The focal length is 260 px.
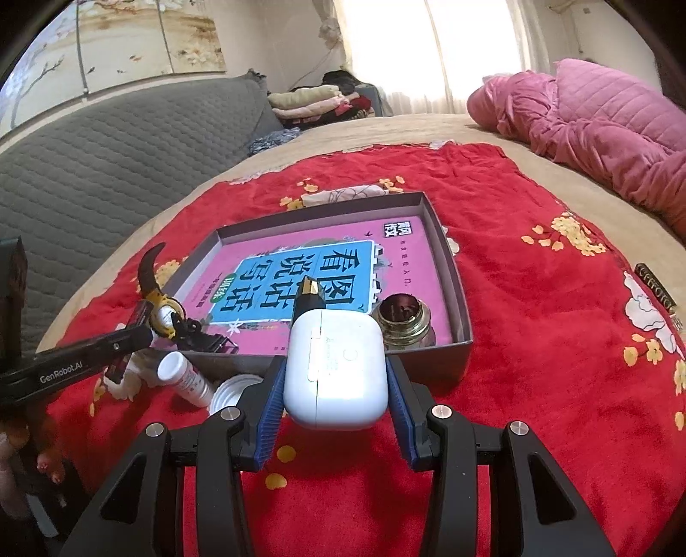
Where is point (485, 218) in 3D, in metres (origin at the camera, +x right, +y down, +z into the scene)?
(0.184, -0.095, 0.286)

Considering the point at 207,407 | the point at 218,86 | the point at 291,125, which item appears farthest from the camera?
the point at 291,125

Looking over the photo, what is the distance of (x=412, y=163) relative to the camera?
19.70 inches

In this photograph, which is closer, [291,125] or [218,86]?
[218,86]

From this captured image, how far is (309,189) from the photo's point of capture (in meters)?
0.46

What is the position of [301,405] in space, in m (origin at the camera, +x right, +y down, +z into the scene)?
(-0.014, 0.043, 0.094)

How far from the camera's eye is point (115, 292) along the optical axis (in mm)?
345

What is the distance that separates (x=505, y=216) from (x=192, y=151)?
118.3 cm

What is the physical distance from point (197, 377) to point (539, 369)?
24.2 cm

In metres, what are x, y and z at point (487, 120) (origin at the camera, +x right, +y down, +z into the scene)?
(0.564, -0.658, 0.728)

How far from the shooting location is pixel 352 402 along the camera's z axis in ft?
0.31

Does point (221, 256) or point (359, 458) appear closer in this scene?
point (359, 458)

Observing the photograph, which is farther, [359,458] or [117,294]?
[117,294]

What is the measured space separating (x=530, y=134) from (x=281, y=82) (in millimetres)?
2564

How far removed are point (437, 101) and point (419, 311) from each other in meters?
2.86

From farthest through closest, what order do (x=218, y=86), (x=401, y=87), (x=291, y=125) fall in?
(x=401, y=87) > (x=291, y=125) > (x=218, y=86)

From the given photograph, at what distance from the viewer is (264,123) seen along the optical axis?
1.42m

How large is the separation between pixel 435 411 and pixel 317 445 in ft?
0.32

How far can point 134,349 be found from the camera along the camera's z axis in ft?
0.52

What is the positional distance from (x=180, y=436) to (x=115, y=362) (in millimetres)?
151

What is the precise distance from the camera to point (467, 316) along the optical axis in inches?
5.58

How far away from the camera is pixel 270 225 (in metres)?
0.35

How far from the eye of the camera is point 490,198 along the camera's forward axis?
0.33m
